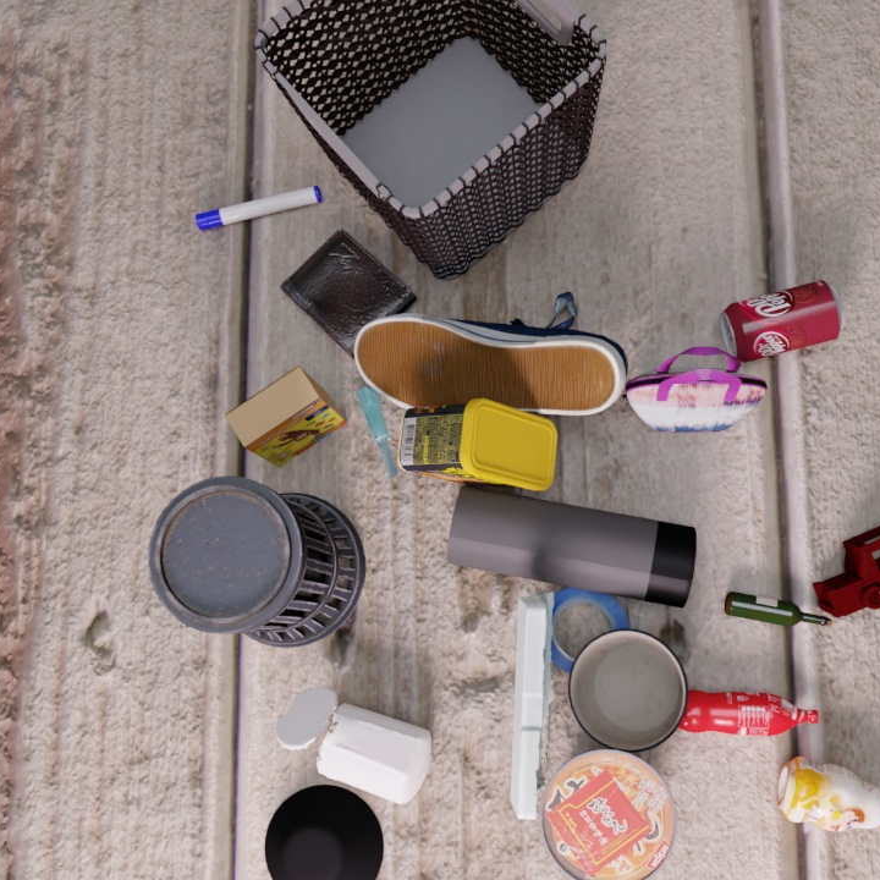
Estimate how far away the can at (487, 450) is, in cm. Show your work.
Opposite edges: (401, 432), (557, 450)
Physical span ≈ 15.7 cm
Span in pixels = √((557 − 401)² + (450 − 432)²) = 157 px
Focal length ≈ 1120 px
Depth = focal length × physical span / span in pixels = 1120 × 15.7 / 157 = 112.0 cm
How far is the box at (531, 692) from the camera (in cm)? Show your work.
Opposite edges: (535, 595), (527, 819)
Physical span ≈ 21.5 cm
Span in pixels = √((535 − 527)² + (819 − 595)²) = 224 px
Depth = focal length × physical span / span in pixels = 1120 × 21.5 / 224 = 107.5 cm
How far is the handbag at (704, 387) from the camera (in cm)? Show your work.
Opposite edges: (625, 389), (767, 389)
Physical span ≈ 13.9 cm
Span in pixels = 767 − 625 = 142 px
Depth = focal length × physical span / span in pixels = 1120 × 13.9 / 142 = 109.6 cm
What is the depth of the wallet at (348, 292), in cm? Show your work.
Opposite edges: (327, 239), (403, 312)
Physical span ≈ 11.6 cm
Span in pixels = √((403 − 327)² + (312 − 239)²) = 105 px
Depth = focal length × physical span / span in pixels = 1120 × 11.6 / 105 = 123.7 cm
